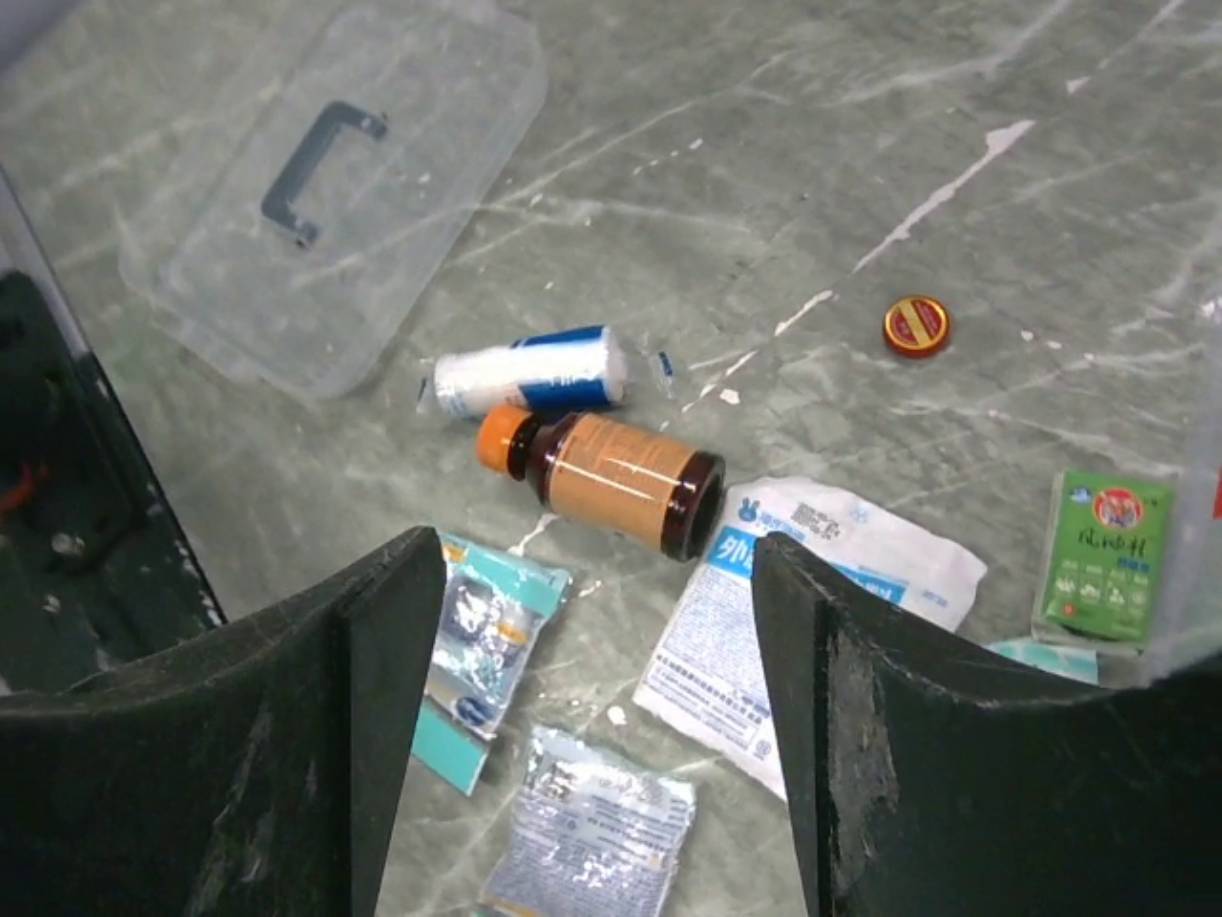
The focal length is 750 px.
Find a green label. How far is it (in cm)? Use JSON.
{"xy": [1104, 558], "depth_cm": 25.7}
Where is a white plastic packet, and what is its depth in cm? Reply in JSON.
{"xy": [701, 682], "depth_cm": 28.7}
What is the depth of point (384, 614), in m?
0.115
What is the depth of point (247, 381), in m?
0.395
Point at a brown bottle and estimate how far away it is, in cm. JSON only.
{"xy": [596, 469], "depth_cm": 28.7}
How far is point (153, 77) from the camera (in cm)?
47.2
